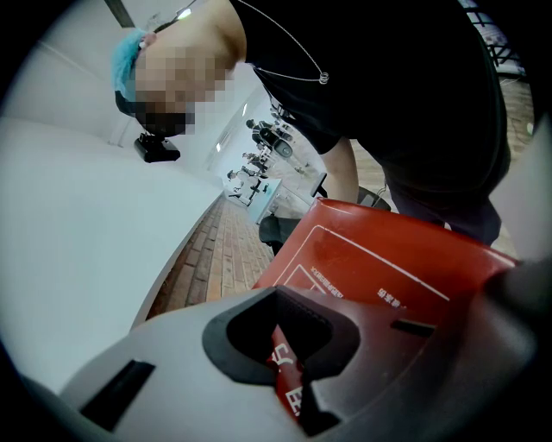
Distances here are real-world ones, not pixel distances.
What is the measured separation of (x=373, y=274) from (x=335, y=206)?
73 mm

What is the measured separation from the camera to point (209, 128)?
2.524m

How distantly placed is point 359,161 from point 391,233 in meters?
2.324

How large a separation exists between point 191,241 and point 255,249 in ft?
1.742

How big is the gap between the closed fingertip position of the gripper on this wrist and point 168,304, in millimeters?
384

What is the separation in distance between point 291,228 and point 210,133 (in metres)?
3.216

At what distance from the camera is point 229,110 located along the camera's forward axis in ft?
8.210

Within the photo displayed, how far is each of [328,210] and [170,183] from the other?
1154mm

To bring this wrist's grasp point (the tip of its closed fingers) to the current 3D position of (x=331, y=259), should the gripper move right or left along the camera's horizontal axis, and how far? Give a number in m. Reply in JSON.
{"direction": "right", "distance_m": 0.039}

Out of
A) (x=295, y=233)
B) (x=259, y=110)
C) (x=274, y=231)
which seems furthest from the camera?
(x=259, y=110)

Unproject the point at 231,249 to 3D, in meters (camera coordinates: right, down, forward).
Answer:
(-0.281, 0.174, 0.815)

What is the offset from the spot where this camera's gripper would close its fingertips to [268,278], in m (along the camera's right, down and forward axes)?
(-0.015, 0.015, 0.040)

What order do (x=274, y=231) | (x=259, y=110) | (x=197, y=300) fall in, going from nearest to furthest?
(x=197, y=300), (x=274, y=231), (x=259, y=110)

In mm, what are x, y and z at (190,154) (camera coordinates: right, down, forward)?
(-2067, -1670, 2628)

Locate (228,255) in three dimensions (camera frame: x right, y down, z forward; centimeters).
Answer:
(-26.9, 19.4, 71.4)

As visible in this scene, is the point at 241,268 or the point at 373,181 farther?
the point at 373,181

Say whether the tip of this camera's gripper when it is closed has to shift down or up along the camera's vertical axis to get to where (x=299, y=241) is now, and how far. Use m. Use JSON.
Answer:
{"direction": "up", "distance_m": 0.033}

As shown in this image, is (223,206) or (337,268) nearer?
(337,268)

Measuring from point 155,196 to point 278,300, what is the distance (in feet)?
2.446

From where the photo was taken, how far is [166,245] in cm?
29.2

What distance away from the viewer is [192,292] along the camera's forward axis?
358mm

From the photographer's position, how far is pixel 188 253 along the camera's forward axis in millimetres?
518

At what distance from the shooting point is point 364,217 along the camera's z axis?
0.301ft

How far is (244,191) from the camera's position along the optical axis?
3092 millimetres

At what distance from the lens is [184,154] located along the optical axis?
2525mm

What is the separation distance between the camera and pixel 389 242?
0.068 m

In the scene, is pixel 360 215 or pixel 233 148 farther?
pixel 233 148
